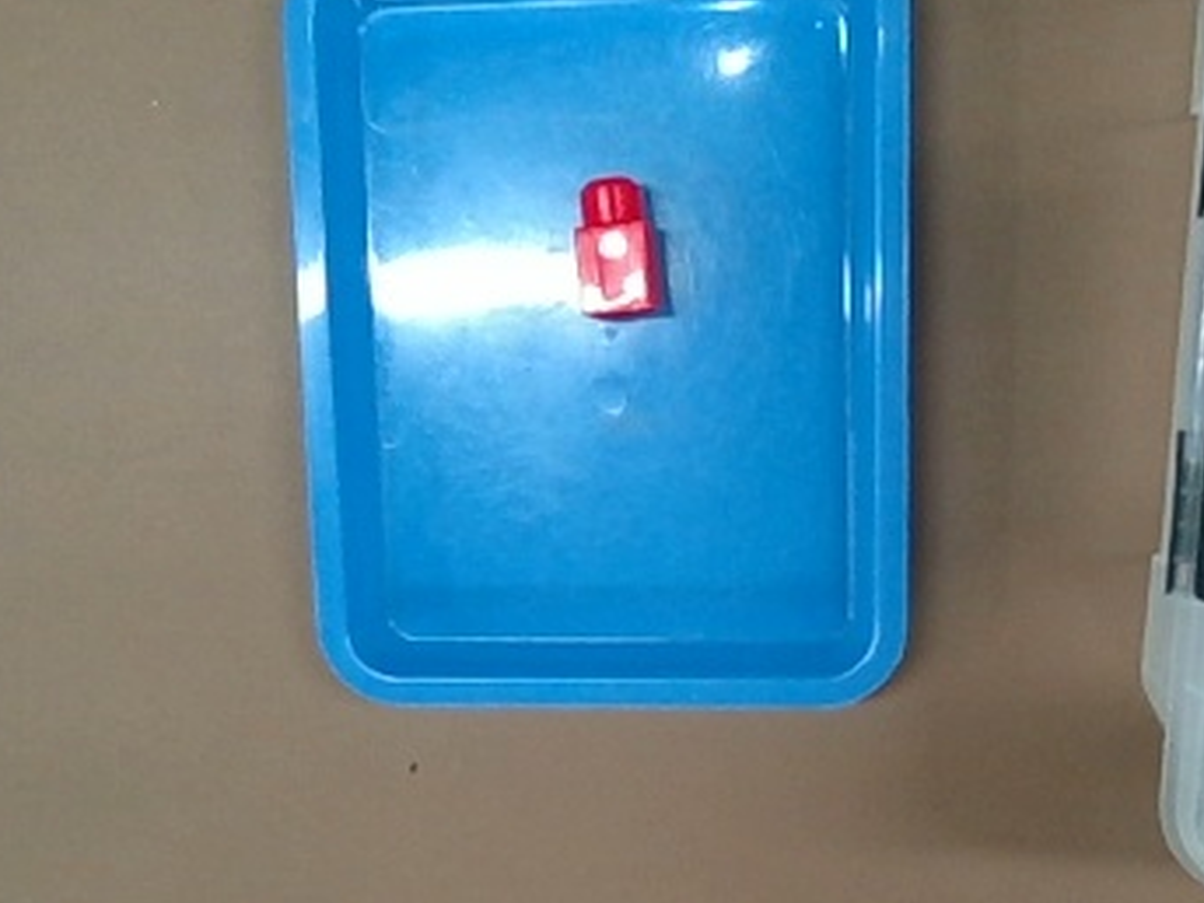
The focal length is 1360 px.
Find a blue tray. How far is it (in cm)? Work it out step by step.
Pixel: (572, 509)
Edge pixels: (299, 311), (904, 311)
Apparent size = 904 − 299 = 605 px
Actual size ≈ 26.5 cm
Depth = focal length × actual size ÷ apparent size = 1360 × 26.5 ÷ 605 = 59.6 cm
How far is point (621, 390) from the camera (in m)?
0.61
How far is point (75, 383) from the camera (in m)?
0.63
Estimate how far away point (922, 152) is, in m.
0.59
